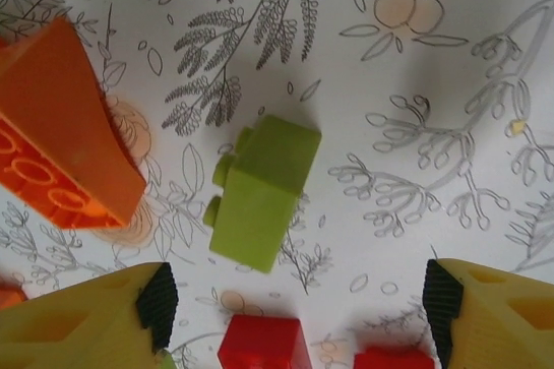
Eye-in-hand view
To reach the red block seen at <257, 343>, which is stationary, would the light green lego seen at <262, 178> move closer to the camera or farther from the camera?
Farther.
Using the light green lego seen at <262, 178> as the origin, is the red block seen at <257, 343> up or down along the image's vertical axis?
Down.
In this gripper camera view, is the light green lego seen at <262, 178> too wide to fit between fingers that open to 0.04 m? (yes/no)
No.
